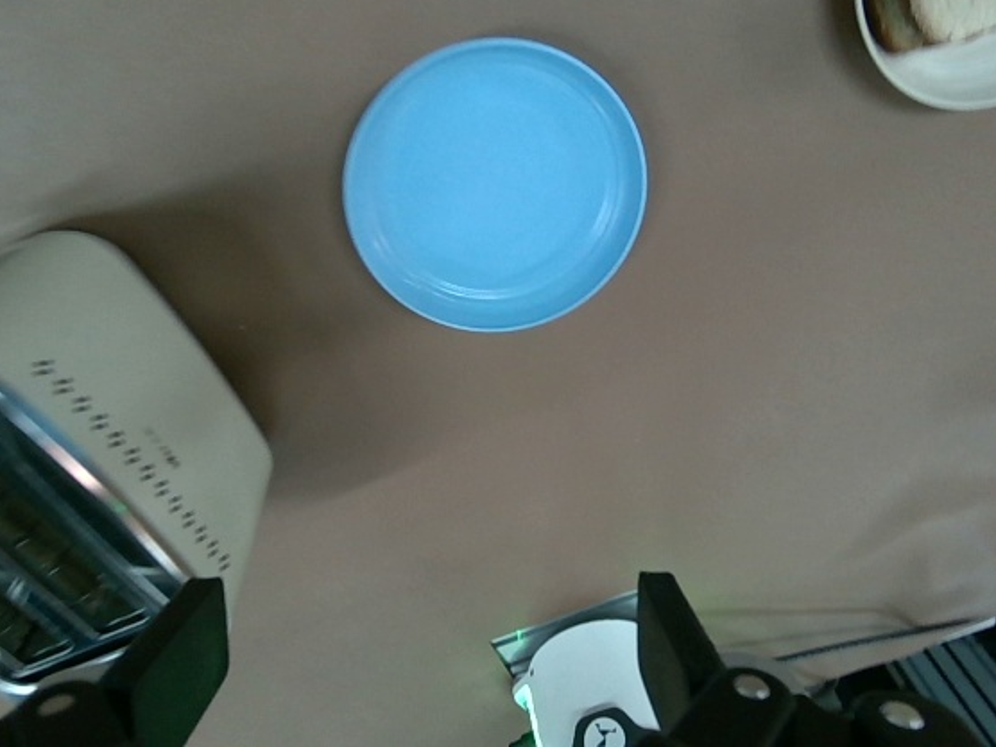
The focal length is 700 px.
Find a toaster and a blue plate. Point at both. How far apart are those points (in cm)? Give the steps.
Toaster: at (86, 464), depth ≈ 35.2 cm
Blue plate: at (497, 169), depth ≈ 46.5 cm
Offset in the image plane ≈ 27.5 cm
Depth offset = 46.5 - 35.2 = 11.3 cm
Straight-line distance = √(offset in the image plane² + depth offset²) = √(27.5² + 11.3²) = 29.7 cm
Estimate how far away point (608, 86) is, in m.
0.43
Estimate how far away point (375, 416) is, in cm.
56.1
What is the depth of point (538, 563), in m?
0.66
